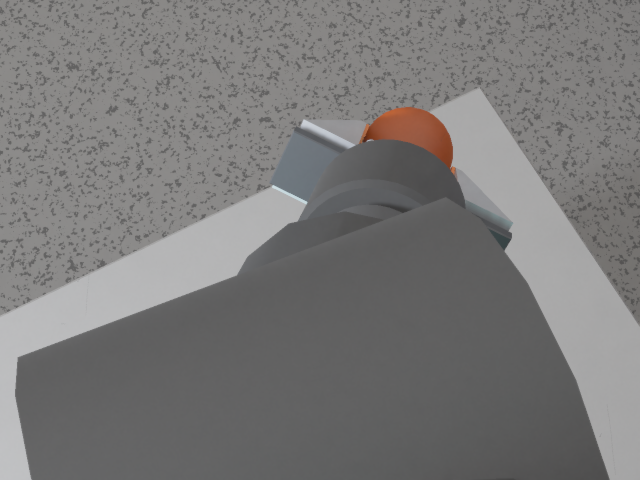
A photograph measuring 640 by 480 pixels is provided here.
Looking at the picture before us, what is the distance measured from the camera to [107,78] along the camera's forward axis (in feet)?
4.935

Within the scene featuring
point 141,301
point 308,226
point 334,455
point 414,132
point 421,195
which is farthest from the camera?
point 141,301

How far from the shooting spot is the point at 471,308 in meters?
0.220

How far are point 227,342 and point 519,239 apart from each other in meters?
0.540

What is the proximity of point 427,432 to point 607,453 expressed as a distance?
511 millimetres

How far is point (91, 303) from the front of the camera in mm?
722

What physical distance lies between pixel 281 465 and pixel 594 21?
4.712 feet

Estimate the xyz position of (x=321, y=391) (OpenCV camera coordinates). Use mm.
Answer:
(0, 30, 213)

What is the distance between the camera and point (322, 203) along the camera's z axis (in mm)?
358

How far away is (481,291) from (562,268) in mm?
526

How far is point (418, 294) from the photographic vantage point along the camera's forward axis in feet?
0.737

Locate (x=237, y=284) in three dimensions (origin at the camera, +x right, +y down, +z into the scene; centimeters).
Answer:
(-1.9, 1.0, 24.5)

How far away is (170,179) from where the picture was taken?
1.446 metres

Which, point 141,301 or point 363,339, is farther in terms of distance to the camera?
point 141,301

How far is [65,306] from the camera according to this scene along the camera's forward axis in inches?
28.38

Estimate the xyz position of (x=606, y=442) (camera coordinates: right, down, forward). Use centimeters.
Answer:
(18.3, 12.9, 68.7)

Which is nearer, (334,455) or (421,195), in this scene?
(334,455)

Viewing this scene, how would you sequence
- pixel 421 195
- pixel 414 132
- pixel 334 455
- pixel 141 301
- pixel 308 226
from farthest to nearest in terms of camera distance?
pixel 141 301 → pixel 414 132 → pixel 421 195 → pixel 308 226 → pixel 334 455

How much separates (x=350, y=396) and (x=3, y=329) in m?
0.547

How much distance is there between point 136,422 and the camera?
8.36 inches

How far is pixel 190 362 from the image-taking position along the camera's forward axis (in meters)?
0.221

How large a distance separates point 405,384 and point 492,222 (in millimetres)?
201

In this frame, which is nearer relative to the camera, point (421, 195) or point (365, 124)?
point (421, 195)
